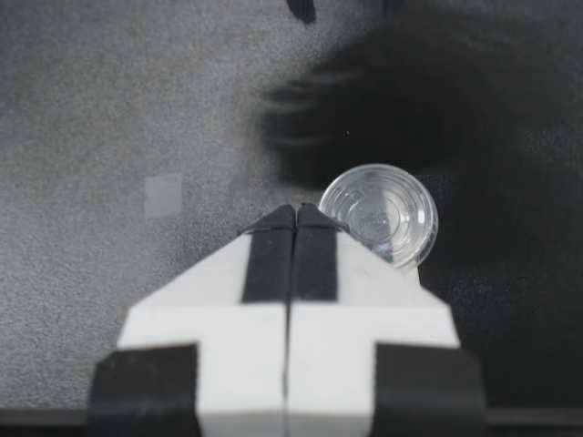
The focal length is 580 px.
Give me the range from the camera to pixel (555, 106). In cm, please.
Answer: 25.9 cm
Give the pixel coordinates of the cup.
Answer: (380, 216)
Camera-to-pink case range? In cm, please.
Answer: Can't see any pink case
